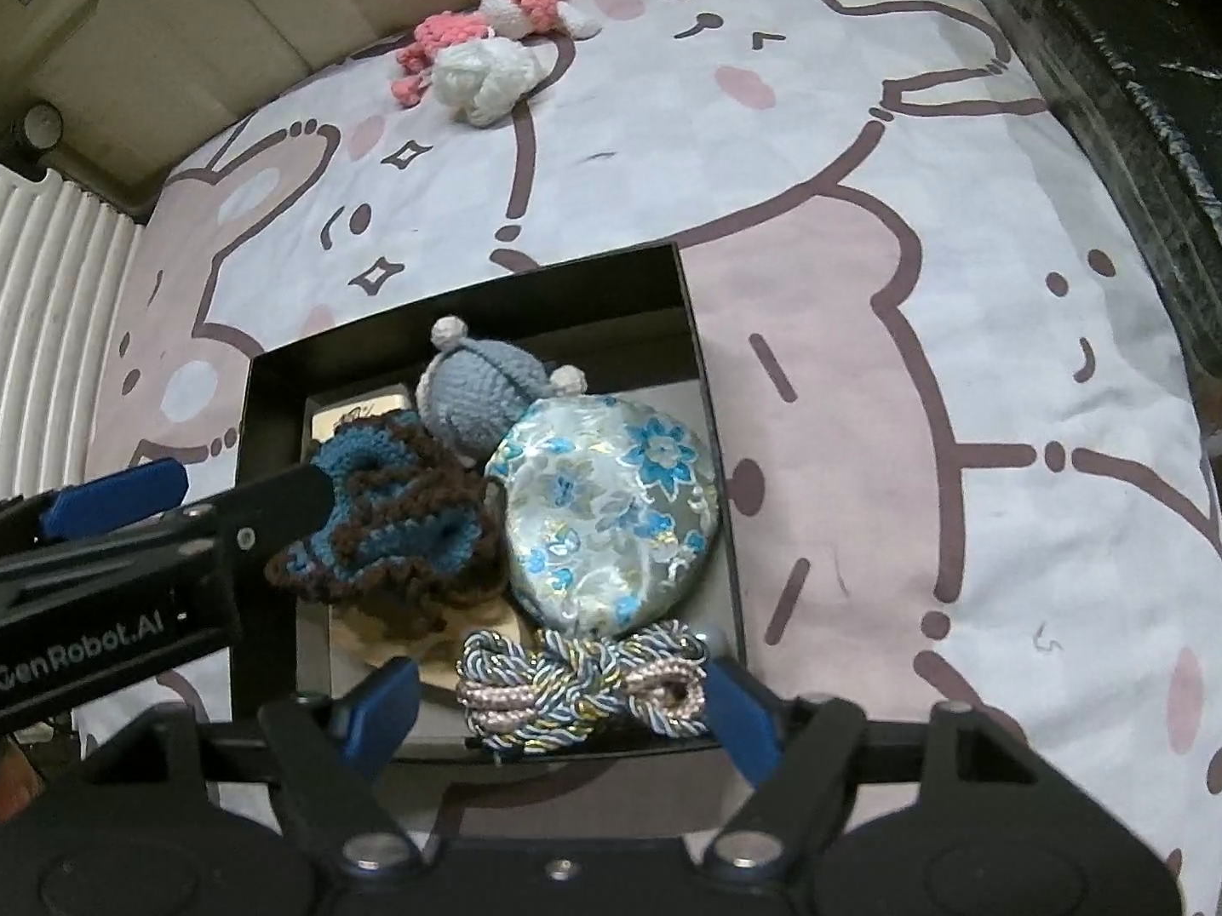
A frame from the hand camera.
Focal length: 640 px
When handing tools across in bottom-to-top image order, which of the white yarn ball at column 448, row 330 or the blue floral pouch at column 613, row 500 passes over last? the white yarn ball
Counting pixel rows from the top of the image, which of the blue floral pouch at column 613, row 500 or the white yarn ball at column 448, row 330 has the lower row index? the white yarn ball
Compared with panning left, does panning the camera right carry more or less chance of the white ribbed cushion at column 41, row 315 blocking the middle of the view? less
